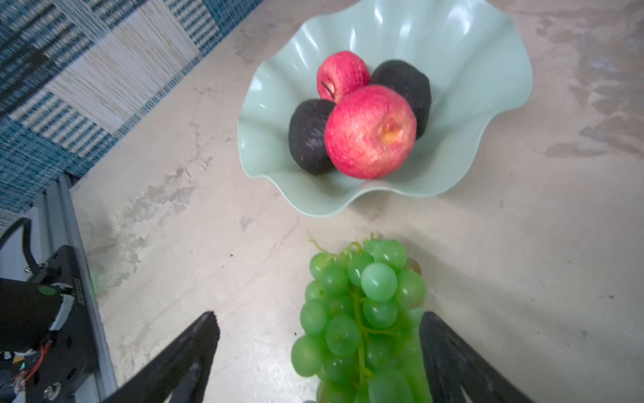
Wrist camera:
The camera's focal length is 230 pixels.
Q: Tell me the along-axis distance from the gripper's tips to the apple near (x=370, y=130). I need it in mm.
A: Close to 73 millimeters.
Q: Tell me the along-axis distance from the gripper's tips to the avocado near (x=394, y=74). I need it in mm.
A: Close to 149 millimeters.
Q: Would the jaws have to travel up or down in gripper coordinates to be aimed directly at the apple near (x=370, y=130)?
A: For pointing at the apple near (x=370, y=130), the required vertical shift in the gripper's frame is up.
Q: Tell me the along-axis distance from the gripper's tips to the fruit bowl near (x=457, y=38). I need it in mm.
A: Close to 167 millimeters.
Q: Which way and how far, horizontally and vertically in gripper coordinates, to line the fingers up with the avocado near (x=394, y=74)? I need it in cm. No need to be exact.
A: The in-plane displacement from the gripper axis to the avocado near (x=394, y=74) amounts to 7 centimeters to the right and 9 centimeters up.
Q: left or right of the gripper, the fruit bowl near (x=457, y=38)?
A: right
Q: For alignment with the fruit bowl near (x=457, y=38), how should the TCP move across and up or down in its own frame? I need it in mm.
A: Shift 121 millimeters to the right and 115 millimeters up.
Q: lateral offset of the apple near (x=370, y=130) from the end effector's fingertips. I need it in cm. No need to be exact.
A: Looks like 3 centimeters to the right.
